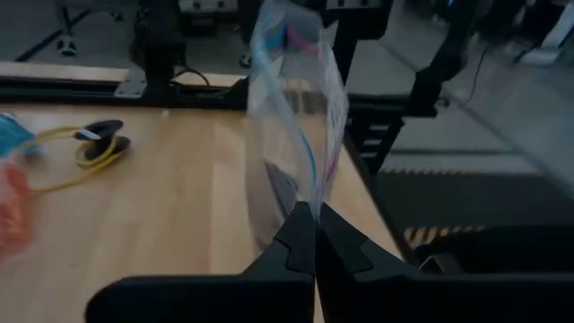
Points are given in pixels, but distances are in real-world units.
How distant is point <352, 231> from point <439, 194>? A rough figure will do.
Roughly 174 centimetres in a straight line.
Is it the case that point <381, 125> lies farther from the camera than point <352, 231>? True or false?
True
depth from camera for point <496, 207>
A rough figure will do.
Approximately 159 centimetres.
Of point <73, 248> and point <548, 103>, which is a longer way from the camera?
That would be point <548, 103>.
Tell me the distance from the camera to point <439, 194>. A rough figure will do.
The camera is 161 centimetres from point <439, 194>.
